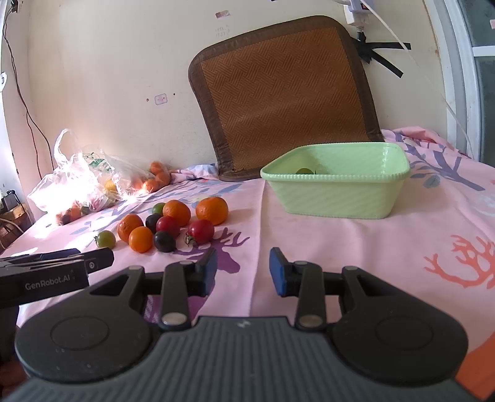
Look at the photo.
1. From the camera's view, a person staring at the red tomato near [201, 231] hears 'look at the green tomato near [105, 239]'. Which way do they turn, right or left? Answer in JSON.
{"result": "left"}
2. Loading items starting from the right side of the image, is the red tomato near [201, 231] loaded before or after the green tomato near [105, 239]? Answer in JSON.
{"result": "before"}
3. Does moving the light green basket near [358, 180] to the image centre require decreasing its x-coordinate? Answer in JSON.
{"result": "yes"}
